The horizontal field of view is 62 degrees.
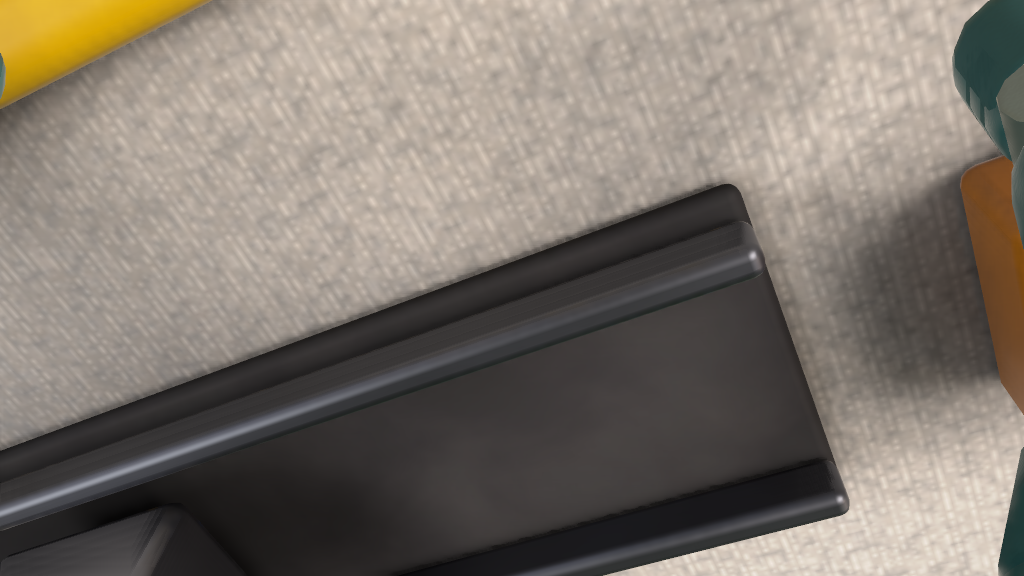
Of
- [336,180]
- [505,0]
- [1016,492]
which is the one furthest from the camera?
[336,180]

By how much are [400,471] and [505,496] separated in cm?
2.8

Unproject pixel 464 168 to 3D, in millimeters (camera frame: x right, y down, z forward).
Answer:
(-10, -25, 177)

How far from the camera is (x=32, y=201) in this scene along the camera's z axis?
0.615 feet

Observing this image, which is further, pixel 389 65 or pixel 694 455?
pixel 694 455

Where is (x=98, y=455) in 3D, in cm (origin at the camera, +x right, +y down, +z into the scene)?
(-10.3, 4.2, 21.1)

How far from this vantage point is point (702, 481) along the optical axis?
0.211 m

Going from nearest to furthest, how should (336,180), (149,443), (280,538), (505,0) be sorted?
(505,0) → (336,180) → (149,443) → (280,538)

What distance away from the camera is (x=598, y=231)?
17.9cm

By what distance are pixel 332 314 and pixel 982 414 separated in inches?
6.18

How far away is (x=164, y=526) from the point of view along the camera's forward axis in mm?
200

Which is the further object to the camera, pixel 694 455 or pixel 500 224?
pixel 694 455

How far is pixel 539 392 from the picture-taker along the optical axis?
19.9 centimetres

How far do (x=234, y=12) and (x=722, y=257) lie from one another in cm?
10.5

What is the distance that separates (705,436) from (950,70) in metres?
0.096

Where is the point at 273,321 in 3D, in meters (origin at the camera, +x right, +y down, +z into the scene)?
(-0.057, 0.008, 0.201)

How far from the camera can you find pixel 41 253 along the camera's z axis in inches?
7.65

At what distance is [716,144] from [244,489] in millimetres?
148

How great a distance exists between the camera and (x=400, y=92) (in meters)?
0.169

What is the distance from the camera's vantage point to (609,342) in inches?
7.51

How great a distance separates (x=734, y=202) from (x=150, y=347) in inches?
5.59

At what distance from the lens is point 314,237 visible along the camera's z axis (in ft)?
0.616

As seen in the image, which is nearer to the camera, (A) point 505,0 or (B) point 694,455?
(A) point 505,0
